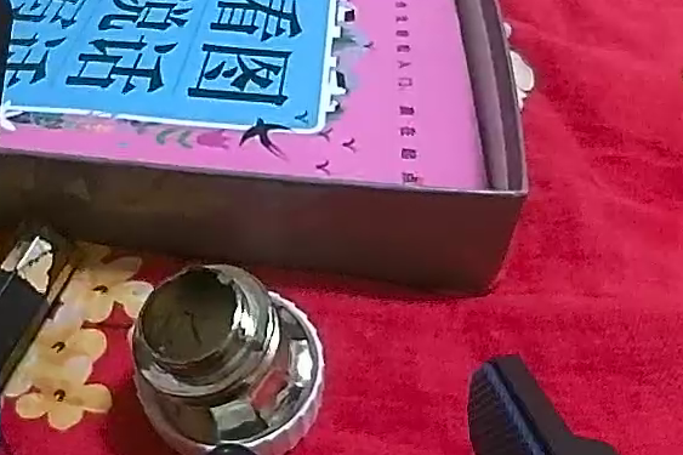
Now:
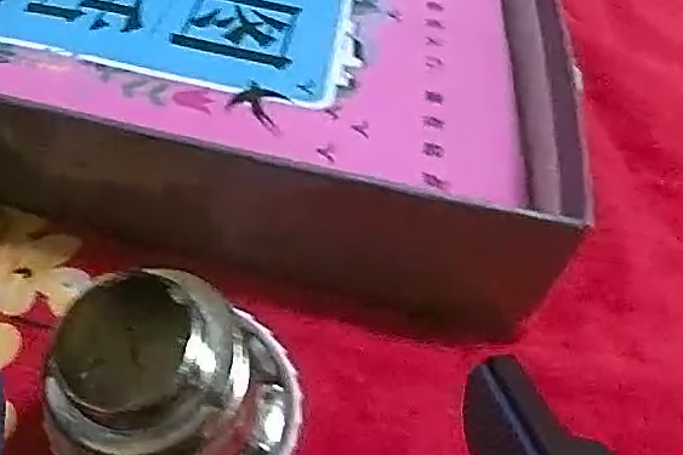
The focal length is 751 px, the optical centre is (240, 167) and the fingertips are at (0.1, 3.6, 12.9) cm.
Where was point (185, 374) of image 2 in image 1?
[234, 332]
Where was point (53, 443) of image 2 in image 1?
[145, 405]
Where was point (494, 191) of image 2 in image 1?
[460, 178]
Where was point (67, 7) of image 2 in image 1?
[100, 77]
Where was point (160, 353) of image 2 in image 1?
[214, 326]
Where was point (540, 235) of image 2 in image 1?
[497, 208]
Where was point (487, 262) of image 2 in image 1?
[458, 235]
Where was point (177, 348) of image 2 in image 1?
[227, 317]
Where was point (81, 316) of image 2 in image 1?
[154, 304]
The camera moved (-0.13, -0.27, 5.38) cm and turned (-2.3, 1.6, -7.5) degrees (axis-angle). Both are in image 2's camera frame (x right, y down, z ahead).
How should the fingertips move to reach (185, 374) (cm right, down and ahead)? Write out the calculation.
Match in image 1: (234, 332)
Lens distortion: small
Without the rotation = (234, 332) rotated by (2.3, -1.6, 7.5) degrees = (194, 297)
Shift in y = 297 - 374 = -77 px
Pixels from centre = 297 - 167 = 130 px
Depth = (focal length × move down - pixels from centre × move ahead) / shift = (751 × (-0.27) - 130 × 5.38) / (-77) = (-202.77 - 699.4) / (-77) = -902.17 / (-77) = 11.7 cm
Right of the camera = (x - centre x) × depth / focal length = (185 - 240) × 11.7 / 751 = -0.9 cm
Down from the camera = (y - centre y) × depth / focal length = (374 - 167) × 11.7 / 751 = 3.2 cm
Offset = (right, down, depth) - fingertips = (-0.9, 3.2, 11.7) - (0.1, 3.6, 12.9) = (-1.0, -0.4, -1.2) cm
Between the fingers? yes
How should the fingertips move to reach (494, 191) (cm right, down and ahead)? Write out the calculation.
Match in image 1: (460, 178)
Lens distortion: small
Without the rotation = (460, 178) rotated by (2.3, -1.6, 7.5) degrees = (436, 175)
Shift in x = 436 - 494 = -58 px
Pixels from centre = 436 - 240 = 196 px
Depth = (focal length × move right - pixels from centre × move ahead) / shift = (751 × (-0.13) - 196 × 5.38) / (-58) = (-97.63 - 1054.48) / (-58) = -1152.11 / (-58) = 19.9 cm
Right of the camera ≈ 7.0 cm
Down from the camera ≈ 0.7 cm
Offset = (right, down, depth) - fingertips = (7.0, 0.7, 19.9) - (0.1, 3.6, 12.9) = (6.9, -2.9, 7.0) cm
Between the fingers? no
